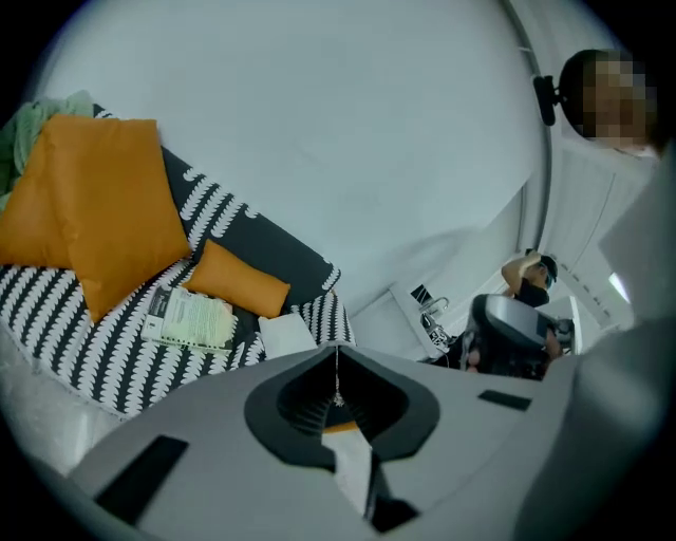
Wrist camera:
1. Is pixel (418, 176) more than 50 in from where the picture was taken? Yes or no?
No.
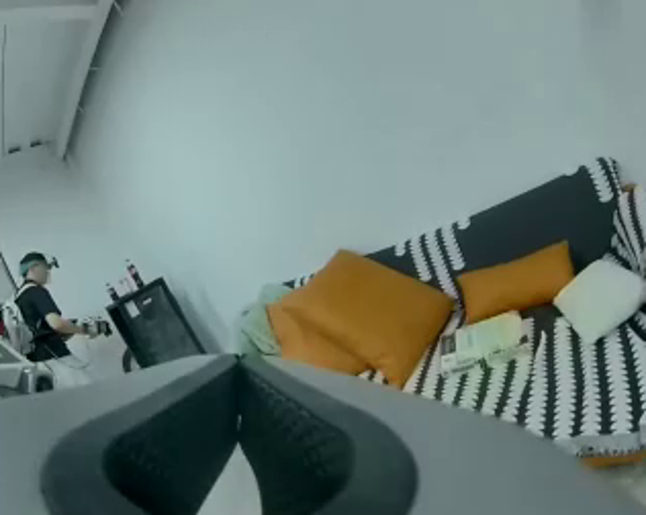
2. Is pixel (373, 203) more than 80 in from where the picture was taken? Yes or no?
No.
